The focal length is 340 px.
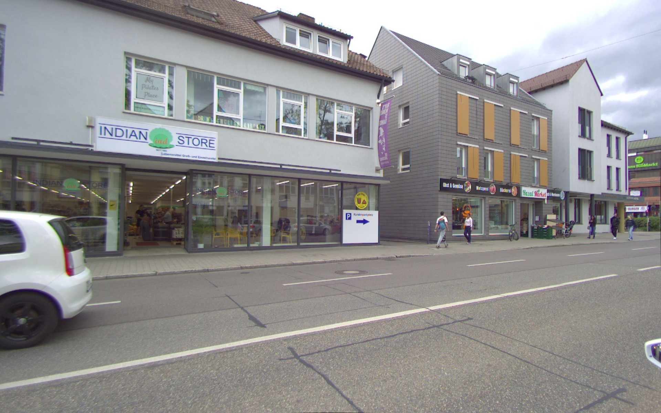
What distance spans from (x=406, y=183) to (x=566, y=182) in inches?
574

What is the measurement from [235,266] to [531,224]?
22.1 meters

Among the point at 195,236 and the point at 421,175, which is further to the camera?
the point at 421,175

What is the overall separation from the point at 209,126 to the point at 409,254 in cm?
871

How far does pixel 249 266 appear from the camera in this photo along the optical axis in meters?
9.75

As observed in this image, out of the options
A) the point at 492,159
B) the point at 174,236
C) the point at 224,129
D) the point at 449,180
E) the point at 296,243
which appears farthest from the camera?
the point at 492,159

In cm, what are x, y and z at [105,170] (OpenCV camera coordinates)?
(-763, -125, 1136)

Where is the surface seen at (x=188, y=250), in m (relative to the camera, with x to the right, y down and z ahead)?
(-5.21, 1.43, 12.20)

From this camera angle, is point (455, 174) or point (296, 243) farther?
point (455, 174)

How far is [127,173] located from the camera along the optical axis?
622 inches

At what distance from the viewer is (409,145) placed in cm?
2041

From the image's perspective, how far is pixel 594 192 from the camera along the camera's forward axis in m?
32.2

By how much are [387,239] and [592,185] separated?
68.9 ft

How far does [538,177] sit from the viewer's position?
23.8 metres

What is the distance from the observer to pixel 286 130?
14.4 m

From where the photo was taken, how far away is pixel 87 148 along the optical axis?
32.3 ft

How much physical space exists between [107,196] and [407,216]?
49.6ft

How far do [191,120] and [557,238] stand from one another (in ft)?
68.5

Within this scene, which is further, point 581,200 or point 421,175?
point 581,200

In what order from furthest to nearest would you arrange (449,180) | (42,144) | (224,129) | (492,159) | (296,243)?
(492,159), (449,180), (296,243), (224,129), (42,144)

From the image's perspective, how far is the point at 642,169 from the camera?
64.8 meters

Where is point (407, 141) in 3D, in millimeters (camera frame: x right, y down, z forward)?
(4503, -3969, 20651)

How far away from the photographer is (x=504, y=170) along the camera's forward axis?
71.8 feet
